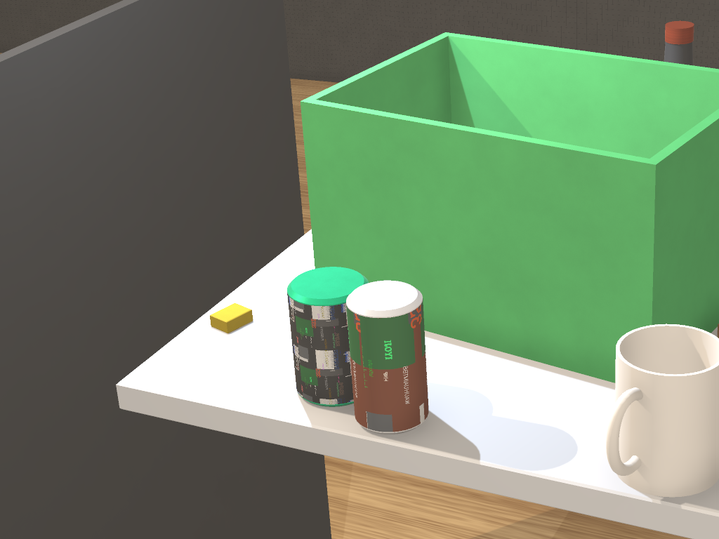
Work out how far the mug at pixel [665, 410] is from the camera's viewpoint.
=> about 3.6ft
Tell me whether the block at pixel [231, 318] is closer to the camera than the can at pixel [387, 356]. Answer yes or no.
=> no
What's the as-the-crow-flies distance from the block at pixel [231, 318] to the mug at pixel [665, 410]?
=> about 1.7ft
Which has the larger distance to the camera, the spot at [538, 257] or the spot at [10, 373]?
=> the spot at [10, 373]
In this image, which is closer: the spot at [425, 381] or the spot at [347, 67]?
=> the spot at [425, 381]
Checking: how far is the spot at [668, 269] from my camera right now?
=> about 4.1ft
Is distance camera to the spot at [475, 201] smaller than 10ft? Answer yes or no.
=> yes
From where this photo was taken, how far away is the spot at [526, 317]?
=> about 4.4ft
